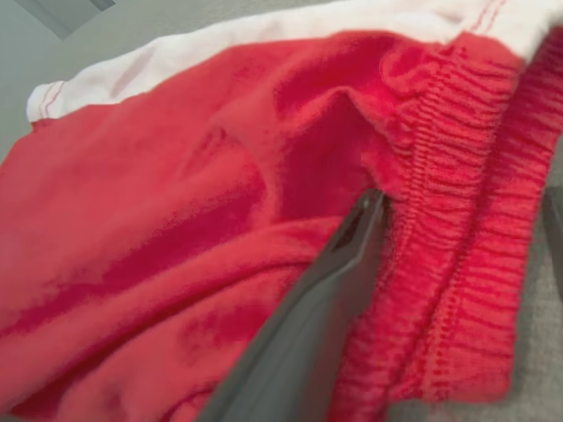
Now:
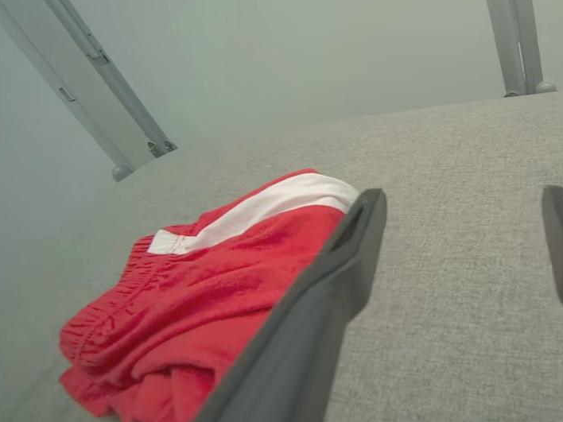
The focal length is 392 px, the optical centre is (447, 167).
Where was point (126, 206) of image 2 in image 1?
[34, 85]
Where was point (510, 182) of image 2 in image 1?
out of view
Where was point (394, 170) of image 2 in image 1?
out of view
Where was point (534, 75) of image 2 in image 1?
out of view
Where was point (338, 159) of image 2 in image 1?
out of view
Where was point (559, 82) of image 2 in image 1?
out of view
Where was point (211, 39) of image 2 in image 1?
out of view
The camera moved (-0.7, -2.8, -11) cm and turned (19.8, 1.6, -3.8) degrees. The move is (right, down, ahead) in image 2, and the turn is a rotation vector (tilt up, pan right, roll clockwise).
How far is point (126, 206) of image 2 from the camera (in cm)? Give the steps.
In image 1: (34, 85)
Lens distortion: too large to triangulate
Depth: about 44.6 cm
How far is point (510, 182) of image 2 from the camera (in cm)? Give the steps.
In image 1: out of view, so can't triangulate
Depth: about 28.3 cm
